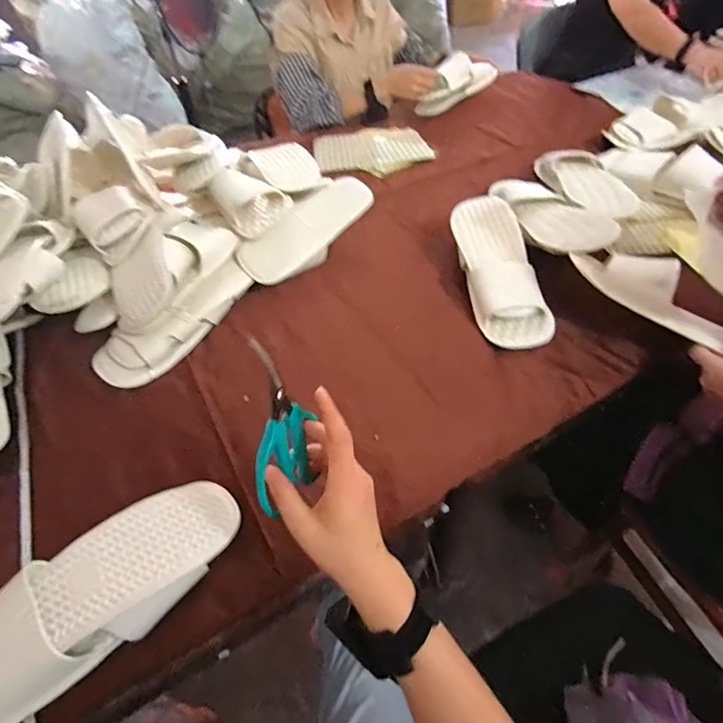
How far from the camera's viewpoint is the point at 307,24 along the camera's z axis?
1171mm

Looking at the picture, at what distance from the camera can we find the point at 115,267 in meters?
0.67

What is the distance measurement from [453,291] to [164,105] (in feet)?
7.29

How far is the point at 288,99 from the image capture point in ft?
3.84

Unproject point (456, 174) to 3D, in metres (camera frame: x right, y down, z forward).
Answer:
(0.213, -0.420, 1.004)

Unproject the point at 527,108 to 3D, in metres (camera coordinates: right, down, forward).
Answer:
(0.435, -0.663, 1.173)

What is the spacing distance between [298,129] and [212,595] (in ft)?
3.55

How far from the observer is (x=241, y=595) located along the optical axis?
0.47m

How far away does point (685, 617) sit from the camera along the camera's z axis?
0.86 m

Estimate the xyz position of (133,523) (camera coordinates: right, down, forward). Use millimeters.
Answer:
(-237, 168, 465)

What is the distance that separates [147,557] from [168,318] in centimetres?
33.9

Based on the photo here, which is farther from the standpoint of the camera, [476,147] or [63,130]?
[476,147]

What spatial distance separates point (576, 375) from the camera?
0.60 meters

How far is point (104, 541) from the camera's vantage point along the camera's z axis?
45.2 centimetres

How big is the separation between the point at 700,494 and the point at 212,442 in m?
0.93

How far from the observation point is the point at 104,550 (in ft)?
1.46

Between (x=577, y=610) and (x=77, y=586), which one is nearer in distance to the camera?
(x=77, y=586)

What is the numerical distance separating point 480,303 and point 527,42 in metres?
1.76

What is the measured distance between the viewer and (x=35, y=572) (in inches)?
17.25

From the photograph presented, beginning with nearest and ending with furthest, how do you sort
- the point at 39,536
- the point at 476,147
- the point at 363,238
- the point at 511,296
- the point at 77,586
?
1. the point at 77,586
2. the point at 39,536
3. the point at 511,296
4. the point at 363,238
5. the point at 476,147

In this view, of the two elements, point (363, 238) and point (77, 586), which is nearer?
point (77, 586)

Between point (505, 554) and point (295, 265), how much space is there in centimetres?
93.8

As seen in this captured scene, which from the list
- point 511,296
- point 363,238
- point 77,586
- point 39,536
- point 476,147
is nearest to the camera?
point 77,586
